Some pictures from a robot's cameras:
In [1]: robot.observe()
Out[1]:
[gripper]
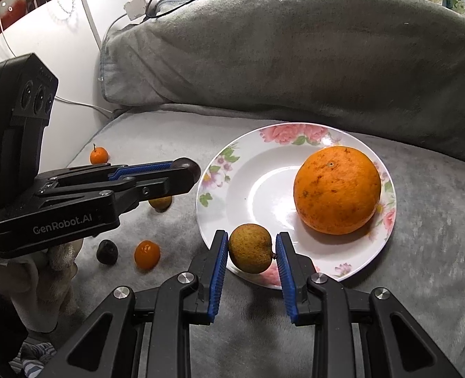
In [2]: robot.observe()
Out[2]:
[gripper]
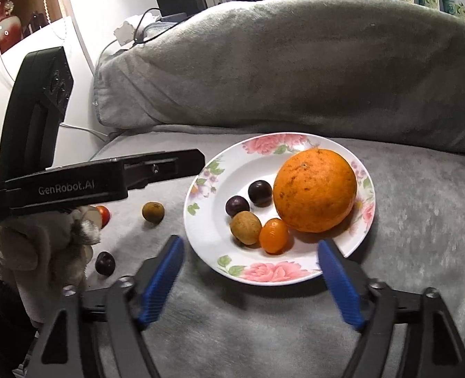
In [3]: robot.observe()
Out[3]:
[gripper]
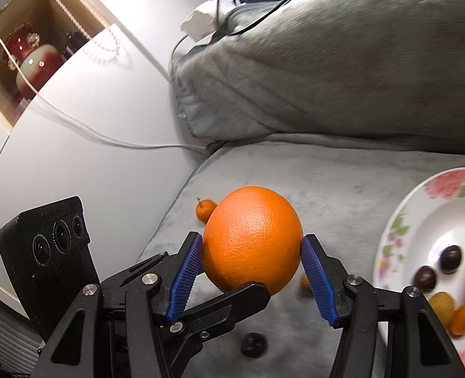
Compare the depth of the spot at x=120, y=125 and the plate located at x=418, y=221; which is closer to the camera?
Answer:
plate located at x=418, y=221
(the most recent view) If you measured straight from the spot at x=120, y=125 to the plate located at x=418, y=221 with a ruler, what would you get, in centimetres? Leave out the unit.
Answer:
47.8
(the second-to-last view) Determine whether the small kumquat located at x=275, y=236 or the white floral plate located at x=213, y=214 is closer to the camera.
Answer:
small kumquat
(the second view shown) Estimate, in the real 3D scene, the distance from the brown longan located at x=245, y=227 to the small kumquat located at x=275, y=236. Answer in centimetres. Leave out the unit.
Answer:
2.6
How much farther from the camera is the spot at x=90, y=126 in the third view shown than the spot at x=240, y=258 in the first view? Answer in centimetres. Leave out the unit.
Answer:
21.9
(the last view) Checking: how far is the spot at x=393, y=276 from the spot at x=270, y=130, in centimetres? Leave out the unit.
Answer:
29.4
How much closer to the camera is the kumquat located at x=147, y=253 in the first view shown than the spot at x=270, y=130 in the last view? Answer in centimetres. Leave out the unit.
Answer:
16.7
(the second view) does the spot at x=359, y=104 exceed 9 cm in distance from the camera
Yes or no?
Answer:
Yes
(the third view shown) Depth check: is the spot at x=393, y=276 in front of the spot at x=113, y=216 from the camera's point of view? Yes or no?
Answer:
Yes
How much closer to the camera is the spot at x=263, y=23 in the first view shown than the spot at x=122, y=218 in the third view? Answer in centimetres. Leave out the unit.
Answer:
21.2
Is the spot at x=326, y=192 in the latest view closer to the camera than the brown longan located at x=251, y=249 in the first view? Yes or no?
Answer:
No
